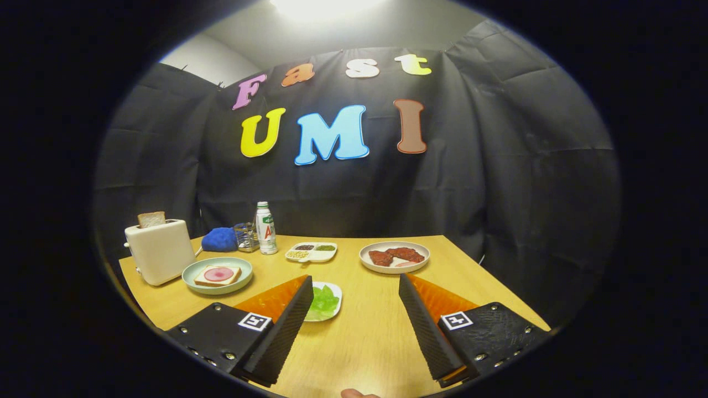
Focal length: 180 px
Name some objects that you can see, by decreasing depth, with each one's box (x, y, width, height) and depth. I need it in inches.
colorful letter: [241, 108, 44, 50], 33.0 in
colorful letter: [295, 104, 74, 61], 29.7 in
colorful letter: [393, 99, 33, 55], 29.3 in
white bottle: [256, 201, 22, 53], 21.8 in
white plate: [285, 242, 53, 21], 21.2 in
blue cloth: [201, 227, 37, 25], 20.8 in
white plate: [359, 241, 71, 33], 20.2 in
brown meat piece: [386, 247, 38, 16], 20.0 in
brown meat piece: [368, 250, 25, 17], 19.3 in
pink ham slice: [204, 267, 30, 14], 12.7 in
green lettuce: [305, 285, 35, 36], 11.0 in

